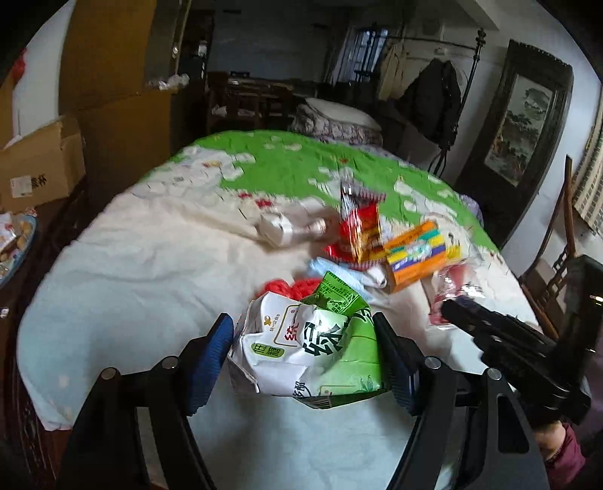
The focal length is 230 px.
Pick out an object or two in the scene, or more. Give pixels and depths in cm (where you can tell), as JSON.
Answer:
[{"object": "framed painting", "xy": [524, 136]}, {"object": "bed", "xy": [112, 271], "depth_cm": 20.5}, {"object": "cardboard box", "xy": [38, 166]}]

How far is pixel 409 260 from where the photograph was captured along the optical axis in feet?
0.865

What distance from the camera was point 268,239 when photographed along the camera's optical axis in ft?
0.924

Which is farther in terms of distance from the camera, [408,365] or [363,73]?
[363,73]

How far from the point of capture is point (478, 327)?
0.136 m

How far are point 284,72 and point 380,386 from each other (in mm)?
4097

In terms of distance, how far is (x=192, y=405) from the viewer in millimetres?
61

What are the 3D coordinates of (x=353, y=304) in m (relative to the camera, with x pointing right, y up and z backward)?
(0.029, -0.027, -0.129)

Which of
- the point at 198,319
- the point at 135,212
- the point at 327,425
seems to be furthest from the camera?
the point at 135,212

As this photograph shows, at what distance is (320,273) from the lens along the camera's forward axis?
0.244 metres

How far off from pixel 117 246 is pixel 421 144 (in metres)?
2.301

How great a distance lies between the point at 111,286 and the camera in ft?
0.626

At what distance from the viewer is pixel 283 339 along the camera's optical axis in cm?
10.0

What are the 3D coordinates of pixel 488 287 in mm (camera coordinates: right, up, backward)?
(358, -59, -340)

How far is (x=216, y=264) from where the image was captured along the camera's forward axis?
0.840ft

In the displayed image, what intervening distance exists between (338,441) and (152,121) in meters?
1.011

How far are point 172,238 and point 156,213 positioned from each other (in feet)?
0.216

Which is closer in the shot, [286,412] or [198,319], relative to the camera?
[286,412]
